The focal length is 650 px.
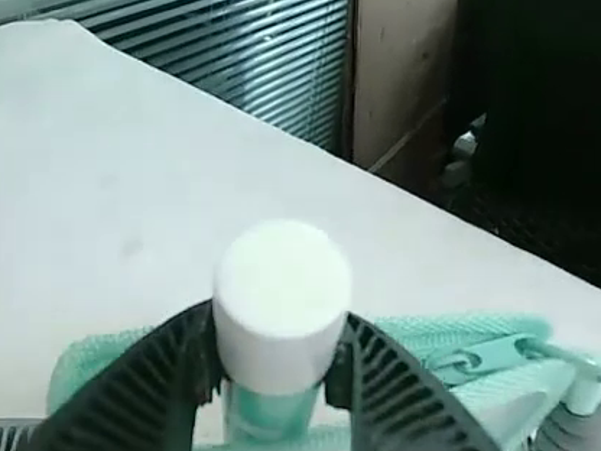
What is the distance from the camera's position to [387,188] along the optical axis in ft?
1.767

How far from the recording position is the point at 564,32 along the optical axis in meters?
0.581

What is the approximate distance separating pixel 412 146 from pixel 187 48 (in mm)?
693

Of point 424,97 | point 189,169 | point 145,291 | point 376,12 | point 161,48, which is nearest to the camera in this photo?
point 145,291

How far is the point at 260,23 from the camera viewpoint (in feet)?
3.490

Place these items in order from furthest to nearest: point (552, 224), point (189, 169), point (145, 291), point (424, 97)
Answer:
point (424, 97), point (552, 224), point (189, 169), point (145, 291)

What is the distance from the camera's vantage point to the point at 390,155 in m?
1.413

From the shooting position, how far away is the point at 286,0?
109.0 cm

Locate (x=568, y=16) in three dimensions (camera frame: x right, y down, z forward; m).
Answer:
(0.231, -0.180, 0.564)

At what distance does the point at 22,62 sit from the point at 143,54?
27.0 centimetres

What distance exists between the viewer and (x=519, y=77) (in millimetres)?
669

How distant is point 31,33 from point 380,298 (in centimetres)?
48.9

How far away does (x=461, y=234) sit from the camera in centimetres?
50.4

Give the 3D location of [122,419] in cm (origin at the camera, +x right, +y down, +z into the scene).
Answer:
(-2.7, 2.9, 9.8)

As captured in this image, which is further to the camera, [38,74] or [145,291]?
[38,74]

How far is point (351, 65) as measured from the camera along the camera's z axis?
1.146 meters

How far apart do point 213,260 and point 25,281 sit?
123 mm

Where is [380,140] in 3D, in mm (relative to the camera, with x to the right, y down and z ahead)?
(165, -174, 1340)

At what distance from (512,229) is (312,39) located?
0.585m

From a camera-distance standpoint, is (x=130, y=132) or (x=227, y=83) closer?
(x=130, y=132)

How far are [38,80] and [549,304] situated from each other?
1.624 feet

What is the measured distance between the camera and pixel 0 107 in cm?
57.9

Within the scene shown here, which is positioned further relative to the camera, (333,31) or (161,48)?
(333,31)
